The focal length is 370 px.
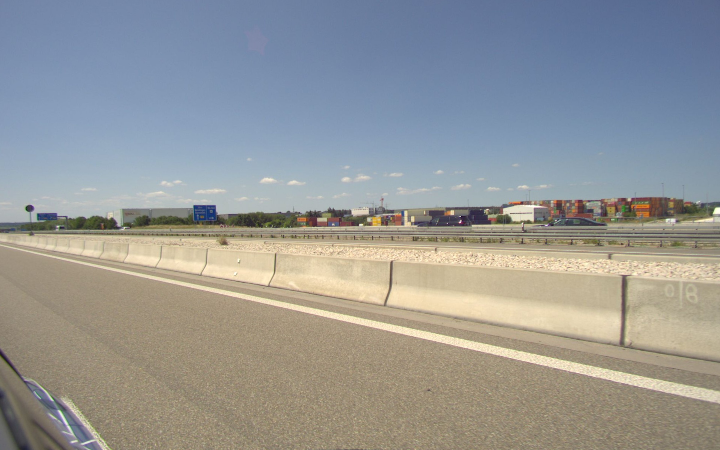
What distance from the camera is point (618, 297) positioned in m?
4.58

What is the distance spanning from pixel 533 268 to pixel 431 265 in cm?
163

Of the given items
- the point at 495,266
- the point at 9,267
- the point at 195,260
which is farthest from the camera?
the point at 9,267

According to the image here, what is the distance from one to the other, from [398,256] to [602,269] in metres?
3.74

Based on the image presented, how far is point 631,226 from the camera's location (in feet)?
68.5

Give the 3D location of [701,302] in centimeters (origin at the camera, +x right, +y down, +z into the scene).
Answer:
(380, 84, 409)

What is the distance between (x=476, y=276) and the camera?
5.77m

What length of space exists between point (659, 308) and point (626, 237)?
18.5 m

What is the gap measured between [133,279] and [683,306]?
478 inches

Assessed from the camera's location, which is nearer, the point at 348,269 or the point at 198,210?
the point at 348,269

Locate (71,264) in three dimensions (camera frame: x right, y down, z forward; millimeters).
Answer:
(-12255, 1715, 16189)

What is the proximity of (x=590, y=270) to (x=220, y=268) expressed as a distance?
9.11 m

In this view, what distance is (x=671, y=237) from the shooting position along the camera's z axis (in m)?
18.3

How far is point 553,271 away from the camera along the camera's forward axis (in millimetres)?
5067

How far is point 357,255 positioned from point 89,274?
9792 mm

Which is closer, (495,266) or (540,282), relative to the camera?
(540,282)

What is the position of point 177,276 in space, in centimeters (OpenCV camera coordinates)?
(-545, 158, 1150)

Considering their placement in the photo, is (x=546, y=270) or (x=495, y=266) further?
(x=495, y=266)

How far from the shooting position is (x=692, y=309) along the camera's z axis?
4179 millimetres

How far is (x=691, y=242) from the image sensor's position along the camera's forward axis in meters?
19.2

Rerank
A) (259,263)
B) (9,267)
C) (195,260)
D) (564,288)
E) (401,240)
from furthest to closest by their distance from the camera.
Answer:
(401,240) > (9,267) > (195,260) > (259,263) > (564,288)

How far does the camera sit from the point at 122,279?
35.8ft

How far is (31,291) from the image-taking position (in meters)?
9.02
